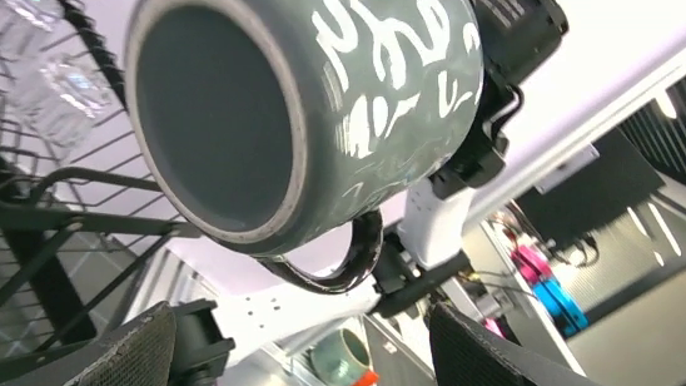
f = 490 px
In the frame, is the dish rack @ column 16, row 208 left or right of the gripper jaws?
left

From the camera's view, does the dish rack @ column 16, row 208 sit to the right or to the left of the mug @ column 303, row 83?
left

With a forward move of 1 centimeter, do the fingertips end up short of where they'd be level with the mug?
Yes.

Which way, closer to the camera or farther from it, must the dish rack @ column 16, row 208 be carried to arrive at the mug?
closer

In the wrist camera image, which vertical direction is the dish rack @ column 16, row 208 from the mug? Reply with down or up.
down

